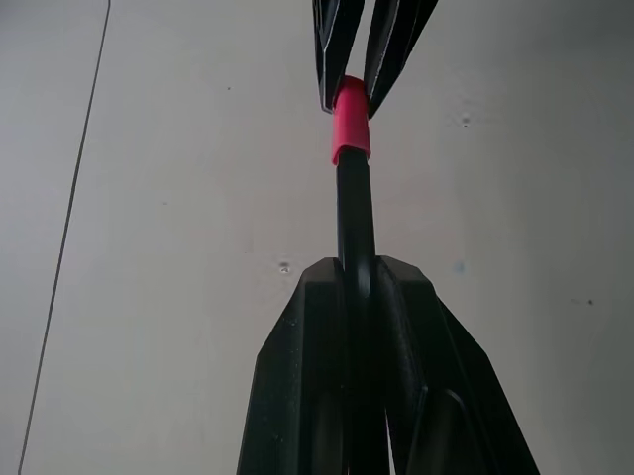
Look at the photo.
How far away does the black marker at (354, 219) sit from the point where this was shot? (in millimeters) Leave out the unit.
96

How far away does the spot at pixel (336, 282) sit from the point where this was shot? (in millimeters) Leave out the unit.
77

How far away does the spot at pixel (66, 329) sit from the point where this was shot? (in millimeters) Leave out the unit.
192

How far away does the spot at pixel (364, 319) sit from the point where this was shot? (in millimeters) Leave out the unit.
84

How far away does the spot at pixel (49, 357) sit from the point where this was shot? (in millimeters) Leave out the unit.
187

